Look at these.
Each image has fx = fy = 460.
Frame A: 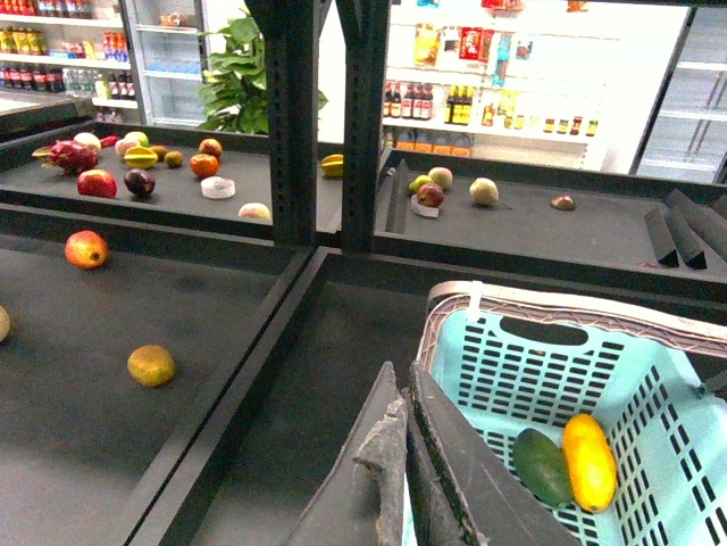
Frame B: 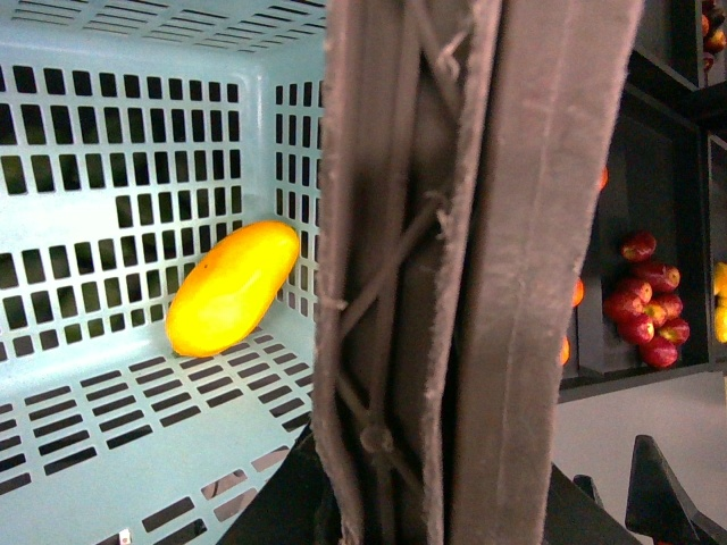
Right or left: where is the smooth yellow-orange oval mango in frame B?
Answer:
left
